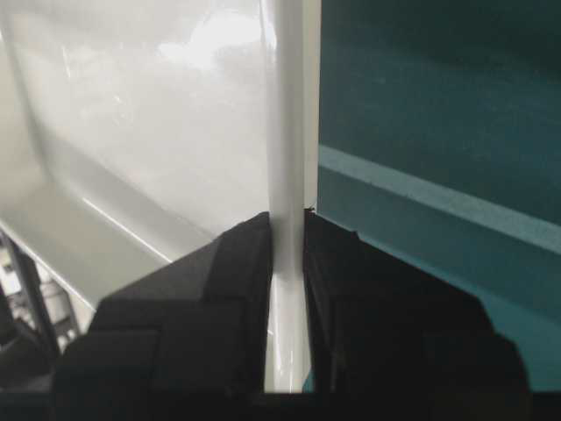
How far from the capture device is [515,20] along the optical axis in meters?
0.190

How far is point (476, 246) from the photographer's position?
0.787 ft

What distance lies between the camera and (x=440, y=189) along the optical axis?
23.9cm

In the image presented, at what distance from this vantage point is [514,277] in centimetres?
23.5

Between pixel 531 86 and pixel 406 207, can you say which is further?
pixel 406 207

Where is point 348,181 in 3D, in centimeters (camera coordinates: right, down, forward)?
(3.4, -1.8, 26.9)

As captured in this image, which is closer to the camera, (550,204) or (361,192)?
(550,204)

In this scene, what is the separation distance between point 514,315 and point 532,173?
0.221 feet

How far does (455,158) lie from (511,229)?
36mm

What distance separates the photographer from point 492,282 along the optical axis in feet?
0.797

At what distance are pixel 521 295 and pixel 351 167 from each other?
0.299ft

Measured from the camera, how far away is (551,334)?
0.235 meters

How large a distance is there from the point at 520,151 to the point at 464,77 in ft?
0.112

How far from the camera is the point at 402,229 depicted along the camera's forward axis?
0.856ft

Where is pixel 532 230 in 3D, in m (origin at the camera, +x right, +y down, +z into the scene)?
(0.099, 0.004, 0.220)

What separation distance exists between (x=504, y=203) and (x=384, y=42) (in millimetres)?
79

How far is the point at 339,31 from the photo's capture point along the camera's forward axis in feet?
0.773

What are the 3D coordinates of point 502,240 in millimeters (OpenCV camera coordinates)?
(91, 9, 231)

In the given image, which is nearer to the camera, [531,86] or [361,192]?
[531,86]

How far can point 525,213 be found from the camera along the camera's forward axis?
0.717ft
